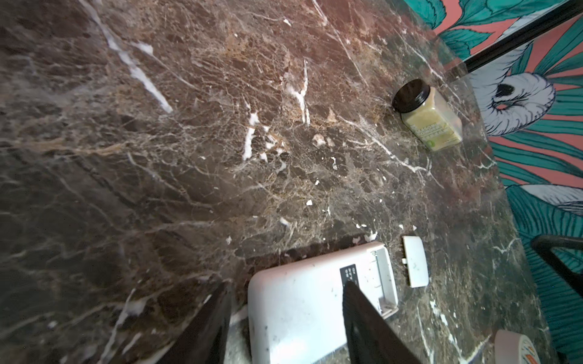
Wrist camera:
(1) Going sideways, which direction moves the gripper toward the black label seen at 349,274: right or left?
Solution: right
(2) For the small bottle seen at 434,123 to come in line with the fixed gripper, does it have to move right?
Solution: No.
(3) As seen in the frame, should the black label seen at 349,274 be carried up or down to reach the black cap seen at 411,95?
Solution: up
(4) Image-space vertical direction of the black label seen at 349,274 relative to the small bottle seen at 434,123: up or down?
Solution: down
